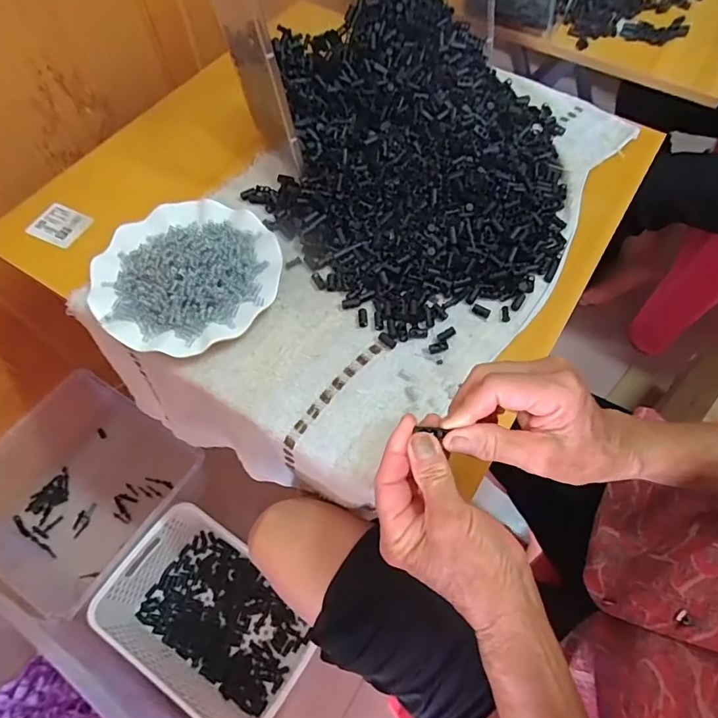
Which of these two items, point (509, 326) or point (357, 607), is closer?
point (357, 607)

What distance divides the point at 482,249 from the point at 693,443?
26.3 cm

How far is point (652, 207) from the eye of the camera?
29.75 inches

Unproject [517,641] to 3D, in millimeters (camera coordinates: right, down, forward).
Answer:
(93, 164, 275)

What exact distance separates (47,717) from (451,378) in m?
0.755

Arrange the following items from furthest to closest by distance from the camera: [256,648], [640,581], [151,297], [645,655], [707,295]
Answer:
[707,295]
[256,648]
[151,297]
[640,581]
[645,655]

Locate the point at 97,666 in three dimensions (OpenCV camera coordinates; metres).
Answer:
(-0.364, 0.431, 0.697)

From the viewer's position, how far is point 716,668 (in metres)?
0.252

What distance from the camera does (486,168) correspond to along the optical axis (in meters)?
0.539

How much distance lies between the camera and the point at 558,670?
0.279 metres

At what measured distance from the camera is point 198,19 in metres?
0.743

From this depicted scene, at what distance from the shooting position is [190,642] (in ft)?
2.572

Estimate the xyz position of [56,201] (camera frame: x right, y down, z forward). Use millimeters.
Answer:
(-340, -179, 578)

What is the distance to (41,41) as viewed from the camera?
0.598m

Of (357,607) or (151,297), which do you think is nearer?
(357,607)

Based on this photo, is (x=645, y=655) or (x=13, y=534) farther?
(x=13, y=534)

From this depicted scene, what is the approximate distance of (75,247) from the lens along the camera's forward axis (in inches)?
21.80

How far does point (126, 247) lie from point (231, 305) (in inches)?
5.20

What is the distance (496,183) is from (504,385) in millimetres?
323

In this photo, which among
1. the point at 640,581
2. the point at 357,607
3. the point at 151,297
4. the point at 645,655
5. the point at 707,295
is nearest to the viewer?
the point at 645,655

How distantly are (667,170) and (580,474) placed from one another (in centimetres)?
65.5

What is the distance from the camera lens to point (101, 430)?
0.961 metres

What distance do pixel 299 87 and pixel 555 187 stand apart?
31.4 centimetres
